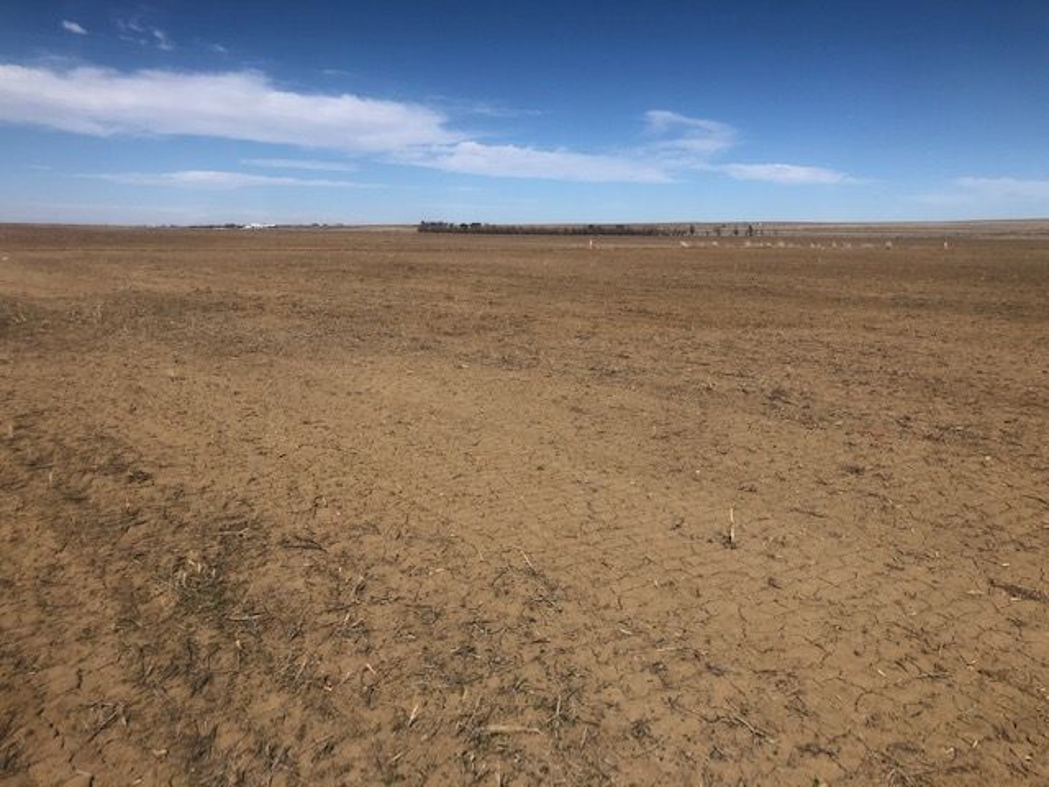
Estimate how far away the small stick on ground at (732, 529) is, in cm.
554.7
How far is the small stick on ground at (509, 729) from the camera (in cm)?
345.5
